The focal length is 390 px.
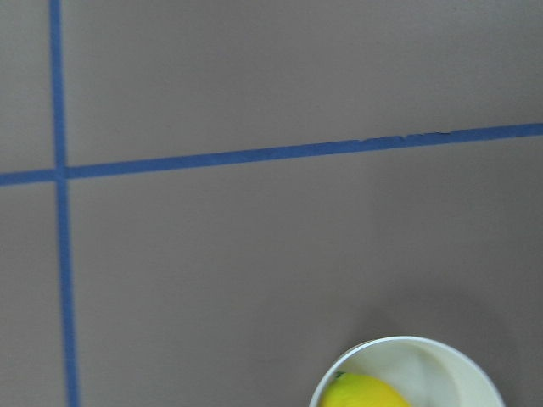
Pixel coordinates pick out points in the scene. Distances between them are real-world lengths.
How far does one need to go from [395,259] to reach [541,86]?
0.578 ft

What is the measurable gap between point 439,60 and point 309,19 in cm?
10.8

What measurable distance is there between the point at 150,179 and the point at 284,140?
0.356 ft

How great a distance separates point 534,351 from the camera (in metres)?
0.280

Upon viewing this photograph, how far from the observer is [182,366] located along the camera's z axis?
29.0cm

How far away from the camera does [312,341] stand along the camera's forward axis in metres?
0.288

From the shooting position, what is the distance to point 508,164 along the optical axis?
0.297m

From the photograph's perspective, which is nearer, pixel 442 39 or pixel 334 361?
pixel 334 361

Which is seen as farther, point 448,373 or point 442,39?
point 442,39

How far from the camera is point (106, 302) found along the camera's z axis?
0.974 feet

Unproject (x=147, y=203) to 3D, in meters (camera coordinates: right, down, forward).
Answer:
(-0.096, -0.001, 0.304)

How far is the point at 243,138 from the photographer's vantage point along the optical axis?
1.006 feet

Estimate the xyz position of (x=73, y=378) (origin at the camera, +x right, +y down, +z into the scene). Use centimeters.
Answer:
(-14.7, 12.9, 29.2)

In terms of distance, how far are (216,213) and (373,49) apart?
0.178 metres

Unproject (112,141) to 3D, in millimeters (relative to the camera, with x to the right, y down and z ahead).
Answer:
(-125, -51, 310)

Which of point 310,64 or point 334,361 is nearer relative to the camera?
point 334,361

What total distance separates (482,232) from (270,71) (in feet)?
0.665

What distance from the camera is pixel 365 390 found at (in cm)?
27.1

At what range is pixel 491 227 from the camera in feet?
0.959

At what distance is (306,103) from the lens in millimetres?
308

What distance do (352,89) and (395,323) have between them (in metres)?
0.180
